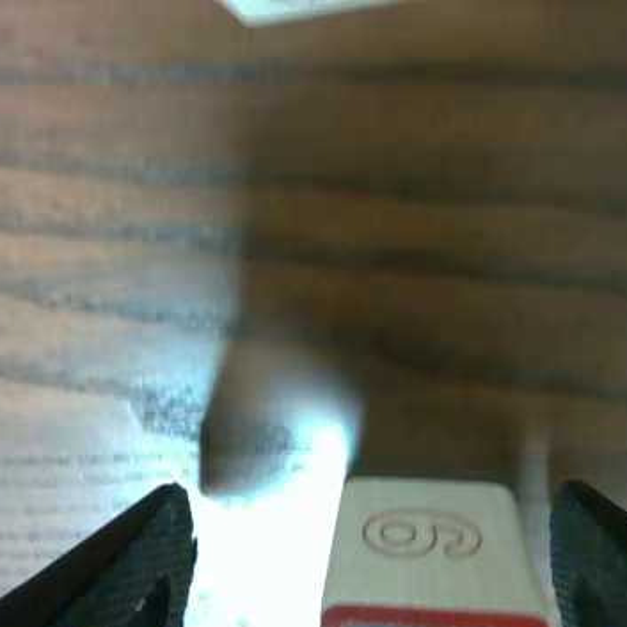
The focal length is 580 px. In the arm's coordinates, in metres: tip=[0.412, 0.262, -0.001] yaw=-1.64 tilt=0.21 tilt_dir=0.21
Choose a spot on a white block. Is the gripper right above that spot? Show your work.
White block: at (430, 576)
Going straight down, the gripper lands at: (363, 528)
Error right in the image ≈ 0.011 m
Error up in the image ≈ 0.004 m
Image right, in the arm's axes = (cos(yaw), sin(yaw)) = (cos(-1.64), sin(-1.64)) = (-0.069, -0.998)
Image up, in the arm's axes = (-sin(yaw), cos(yaw)) = (0.998, -0.069)
Move = error right × image right + error up × image up = 0.011 × (-0.069, -0.998) + 0.004 × (0.998, -0.069) = (0.003, -0.011) m
Target = tip + move = (0.412, 0.262) + (0.003, -0.011) = (0.415, 0.251) m
Length of the move = √(0.003² + (-0.011)²) = 0.011 m
Lined up (within 0.02 m)? 0.011 < 0.02, so yes
